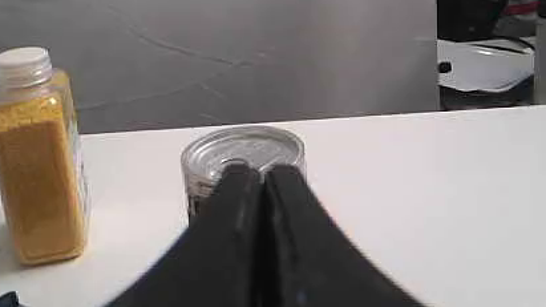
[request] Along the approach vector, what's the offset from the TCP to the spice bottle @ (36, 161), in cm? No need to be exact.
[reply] 33 cm
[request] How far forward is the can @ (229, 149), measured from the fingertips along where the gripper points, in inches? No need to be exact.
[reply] 10 in
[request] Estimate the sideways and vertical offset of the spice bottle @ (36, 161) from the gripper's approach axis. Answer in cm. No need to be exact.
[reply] left 16 cm, then down 16 cm
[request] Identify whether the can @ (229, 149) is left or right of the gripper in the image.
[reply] left
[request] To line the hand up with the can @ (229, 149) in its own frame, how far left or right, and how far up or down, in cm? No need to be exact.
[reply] left 1 cm, then down 12 cm
